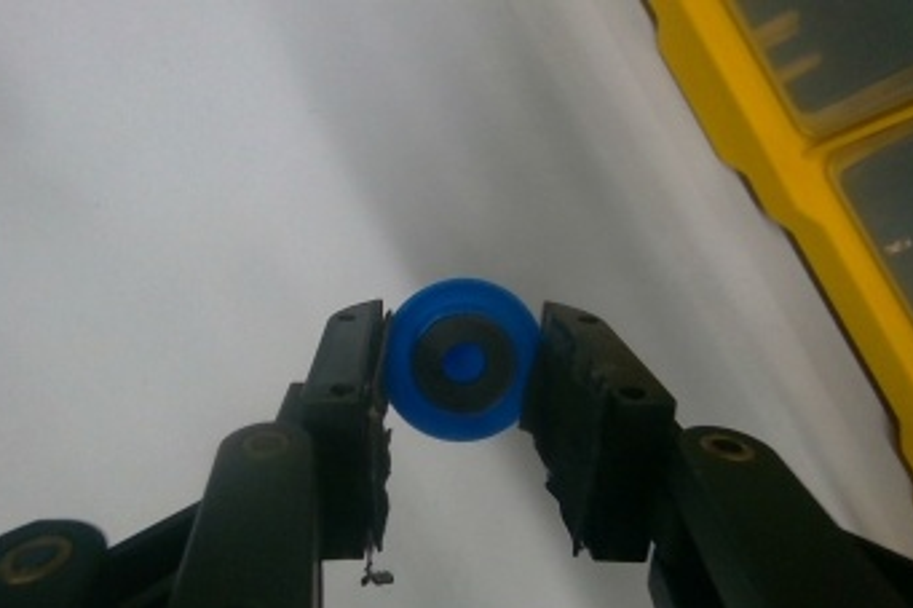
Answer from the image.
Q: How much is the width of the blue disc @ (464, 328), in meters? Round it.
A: 0.02 m
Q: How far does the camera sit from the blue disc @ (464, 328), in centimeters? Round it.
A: 8 cm
